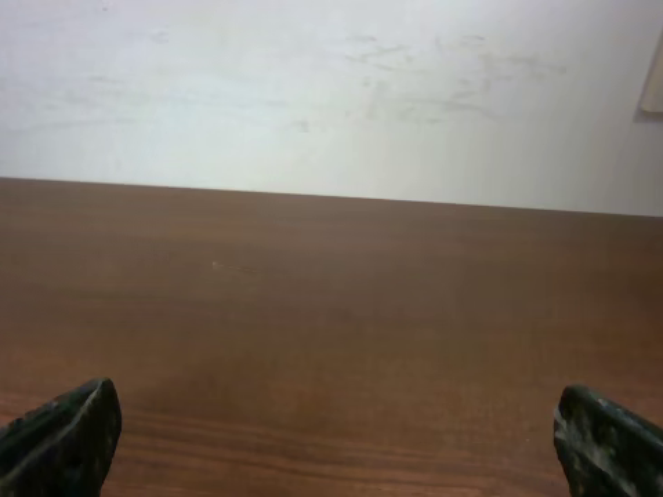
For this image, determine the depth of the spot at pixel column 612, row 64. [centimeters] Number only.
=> 51.5
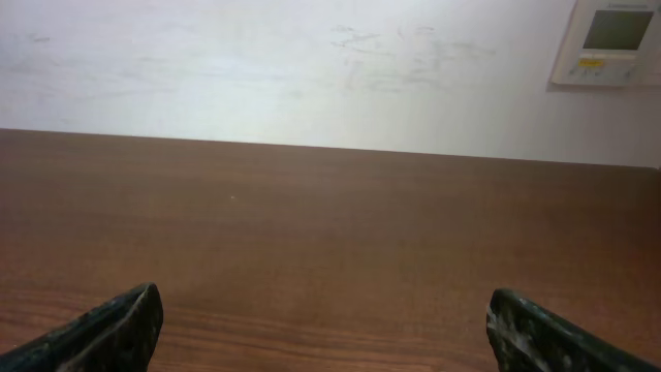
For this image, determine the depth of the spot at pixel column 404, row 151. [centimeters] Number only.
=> 62.5
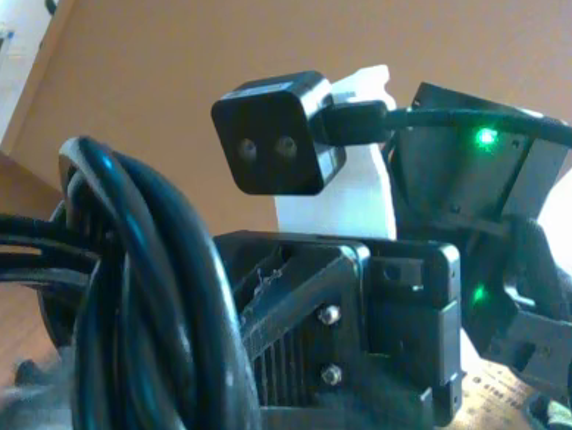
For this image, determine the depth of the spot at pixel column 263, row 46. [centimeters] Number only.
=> 79.2
